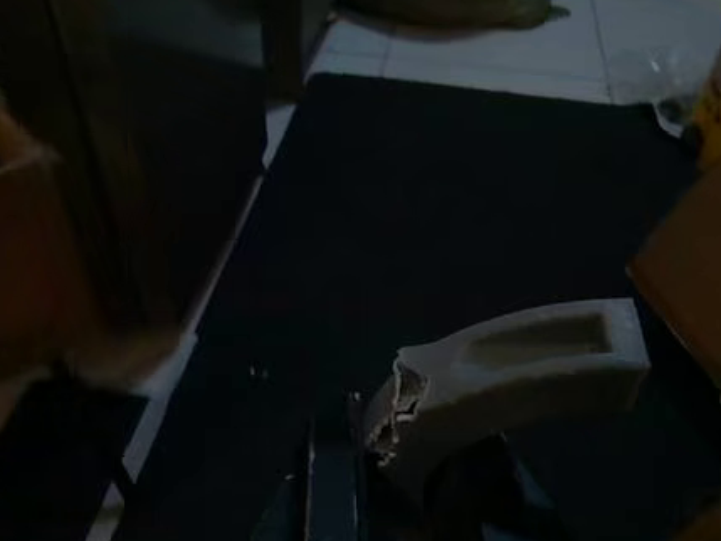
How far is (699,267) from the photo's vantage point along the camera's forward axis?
3.009 ft

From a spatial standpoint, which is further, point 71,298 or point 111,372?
point 111,372

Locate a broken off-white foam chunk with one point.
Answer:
(511,368)

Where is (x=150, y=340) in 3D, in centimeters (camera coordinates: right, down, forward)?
(-31.1, 10.3, 100.1)

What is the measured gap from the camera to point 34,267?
1.538ft

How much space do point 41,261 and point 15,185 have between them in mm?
65

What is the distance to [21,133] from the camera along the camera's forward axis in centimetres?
45.3

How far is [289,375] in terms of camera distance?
96.7 cm

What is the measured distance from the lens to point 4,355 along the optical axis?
497mm

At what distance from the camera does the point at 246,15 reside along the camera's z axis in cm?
106.8

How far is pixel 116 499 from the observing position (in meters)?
0.830

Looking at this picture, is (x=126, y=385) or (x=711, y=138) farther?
(x=711, y=138)

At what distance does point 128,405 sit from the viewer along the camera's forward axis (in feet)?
3.037

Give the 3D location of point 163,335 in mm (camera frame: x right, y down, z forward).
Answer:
(-294, 97, 1012)

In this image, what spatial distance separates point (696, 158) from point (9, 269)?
124.2cm

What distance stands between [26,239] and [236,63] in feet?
2.209

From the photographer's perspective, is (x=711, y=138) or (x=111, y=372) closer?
(x=111, y=372)

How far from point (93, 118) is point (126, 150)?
50 mm
